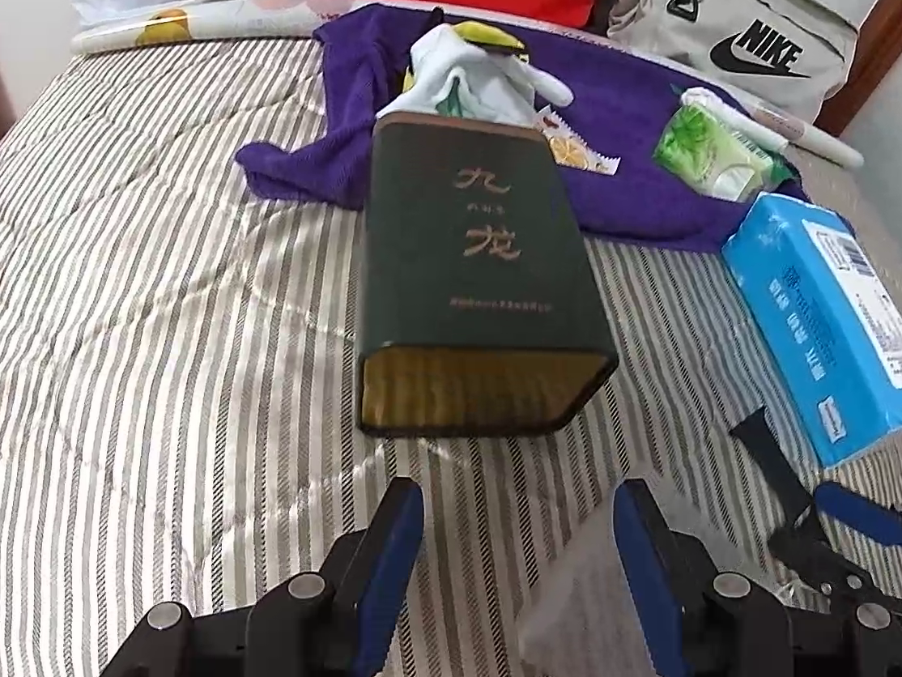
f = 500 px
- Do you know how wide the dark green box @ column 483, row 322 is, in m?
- The dark green box @ column 483, row 322: about 0.074 m.
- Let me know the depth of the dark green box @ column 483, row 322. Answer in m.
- Somewhere near 0.140 m.
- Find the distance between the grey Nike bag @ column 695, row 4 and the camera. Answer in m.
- I'd estimate 0.382 m.
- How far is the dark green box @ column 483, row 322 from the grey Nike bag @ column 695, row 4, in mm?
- Just about 465 mm.
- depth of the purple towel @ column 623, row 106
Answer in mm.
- The purple towel @ column 623, row 106 sits about 373 mm away.
